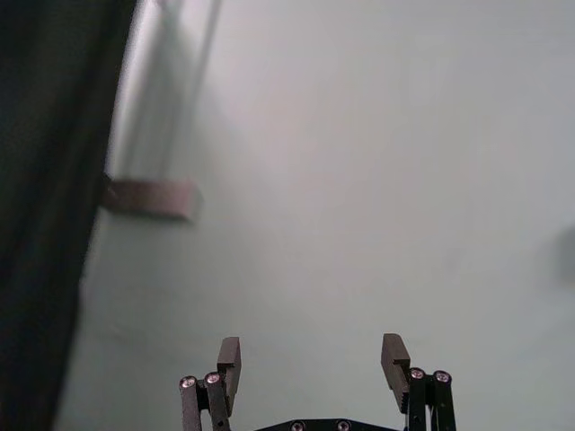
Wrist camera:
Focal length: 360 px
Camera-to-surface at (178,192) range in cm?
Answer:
86.8
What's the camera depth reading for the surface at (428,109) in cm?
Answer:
75.3
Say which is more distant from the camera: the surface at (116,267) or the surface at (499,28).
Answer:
surface at (116,267)
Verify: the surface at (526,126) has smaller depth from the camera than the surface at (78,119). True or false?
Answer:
true
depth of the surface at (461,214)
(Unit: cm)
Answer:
69.1
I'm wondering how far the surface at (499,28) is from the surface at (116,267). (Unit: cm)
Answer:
104.5
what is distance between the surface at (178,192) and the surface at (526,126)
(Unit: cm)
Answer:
76.9
